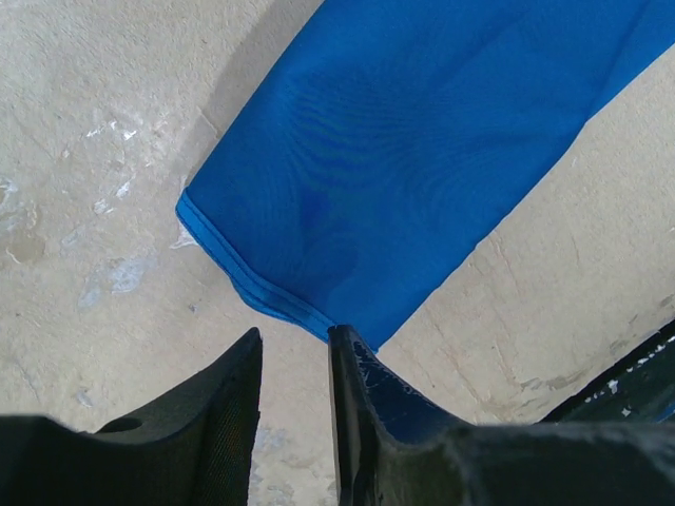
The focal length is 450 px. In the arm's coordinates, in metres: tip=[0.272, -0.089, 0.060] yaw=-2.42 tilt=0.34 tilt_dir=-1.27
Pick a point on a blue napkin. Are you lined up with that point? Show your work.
Blue napkin: at (423, 102)
Spot straight below the gripper: (296, 297)
Error right in the picture ≈ 0.045 m
Error up in the picture ≈ 0.066 m
Picture right, in the arm's axes = (cos(yaw), sin(yaw)) = (cos(-2.42), sin(-2.42)) = (-0.751, -0.661)
Picture up, in the arm's axes = (-sin(yaw), cos(yaw)) = (0.661, -0.751)
Move = error right * picture right + error up * picture up = 0.045 * (-0.751, -0.661) + 0.066 * (0.661, -0.751) = (0.010, -0.079) m
New position = tip + move = (0.272, -0.089) + (0.010, -0.079) = (0.282, -0.168) m
Length of the move = sqrt(0.010^2 + (-0.079)^2) = 0.080 m
Lined up (within 0.02 m)? 0.080 >= 0.02, so no
